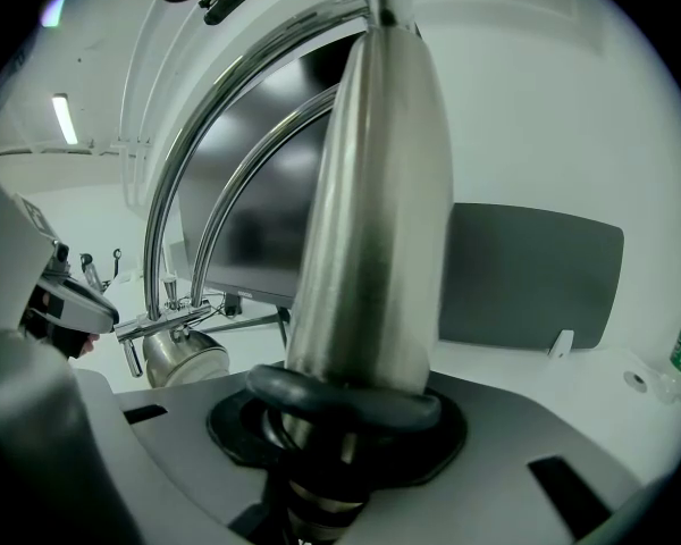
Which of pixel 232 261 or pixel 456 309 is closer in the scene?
pixel 456 309

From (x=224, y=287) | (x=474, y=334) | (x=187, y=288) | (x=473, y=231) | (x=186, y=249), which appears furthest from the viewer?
(x=187, y=288)

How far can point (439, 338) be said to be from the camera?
27.7cm

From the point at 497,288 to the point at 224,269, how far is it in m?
0.491

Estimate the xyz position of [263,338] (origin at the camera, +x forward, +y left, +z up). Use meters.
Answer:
(0.313, 0.153, -0.133)

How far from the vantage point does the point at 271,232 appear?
0.223m

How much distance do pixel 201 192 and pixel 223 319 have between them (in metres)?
0.317

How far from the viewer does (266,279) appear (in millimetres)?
253

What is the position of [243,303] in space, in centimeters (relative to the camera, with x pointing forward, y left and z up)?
(49.2, 30.5, -9.8)

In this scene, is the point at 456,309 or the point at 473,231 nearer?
the point at 473,231

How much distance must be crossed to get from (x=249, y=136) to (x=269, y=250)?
177mm

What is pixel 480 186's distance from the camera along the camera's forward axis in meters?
0.236

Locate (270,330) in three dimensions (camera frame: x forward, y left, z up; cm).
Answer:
(33.9, 14.8, -12.5)

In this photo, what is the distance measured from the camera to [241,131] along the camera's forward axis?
201 mm

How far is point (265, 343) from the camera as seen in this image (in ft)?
0.976

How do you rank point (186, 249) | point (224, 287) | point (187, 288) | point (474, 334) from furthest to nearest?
point (187, 288)
point (186, 249)
point (224, 287)
point (474, 334)

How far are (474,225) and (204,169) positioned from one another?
0.499m

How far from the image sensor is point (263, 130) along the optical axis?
0.602 feet

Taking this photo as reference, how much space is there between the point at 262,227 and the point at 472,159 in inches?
14.83

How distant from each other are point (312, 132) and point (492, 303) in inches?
13.83

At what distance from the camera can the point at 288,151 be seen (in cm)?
17.8

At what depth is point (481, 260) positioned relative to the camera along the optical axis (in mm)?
220

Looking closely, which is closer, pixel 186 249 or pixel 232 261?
pixel 232 261
